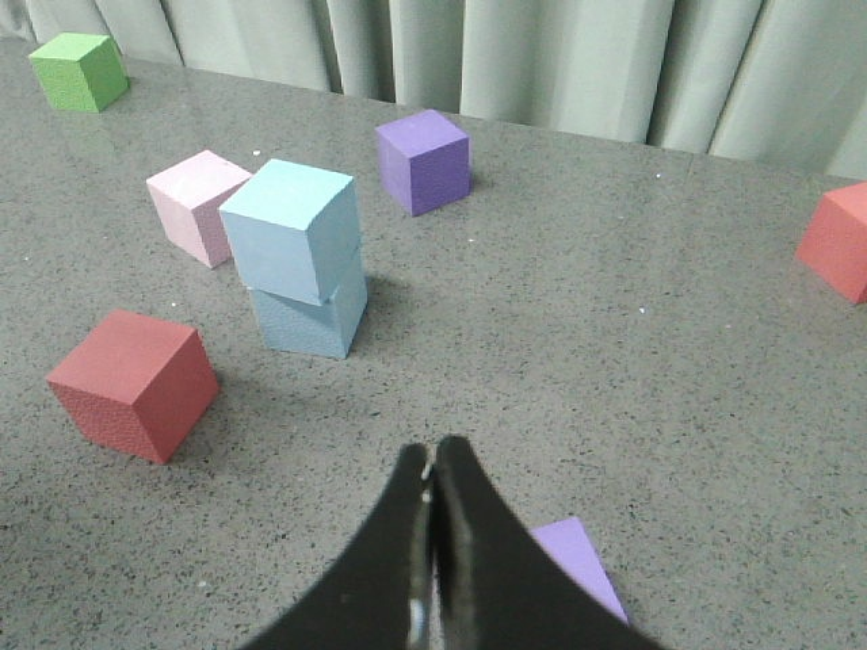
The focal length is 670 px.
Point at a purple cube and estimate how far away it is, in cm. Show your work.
Location: (423, 148)
Opposite edges: (410, 117), (441, 205)
Span in the image = √((441 − 410)² + (205 − 117)²) = 93 px
Actual span ≈ 8.0 cm
Distance from the camera = focal length × actual span / span in the image = 670 × 8.0 / 93 = 57.6 cm
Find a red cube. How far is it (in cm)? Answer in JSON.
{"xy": [137, 385], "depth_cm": 37.8}
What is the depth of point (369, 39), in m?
0.727
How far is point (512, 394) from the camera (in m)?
0.440
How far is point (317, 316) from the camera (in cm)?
44.0
